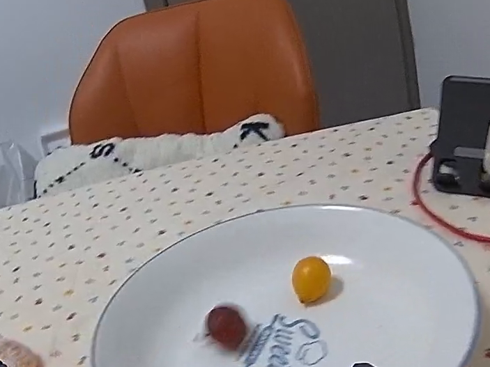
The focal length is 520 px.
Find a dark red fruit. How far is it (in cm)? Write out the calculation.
Position in the image: (228, 326)
Opposite edges: (208, 313), (245, 338)
Apparent size = √((245 - 208)² + (338 - 313)²) = 45 px
Actual size ≈ 2.6 cm
Distance = focal length · actual size / apparent size = 520 · 2.6 / 45 = 30.0 cm
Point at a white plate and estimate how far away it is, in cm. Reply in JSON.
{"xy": [402, 310], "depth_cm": 27.3}
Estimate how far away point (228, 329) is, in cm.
29.2
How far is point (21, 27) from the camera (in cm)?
166.8
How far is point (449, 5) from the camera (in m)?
1.263
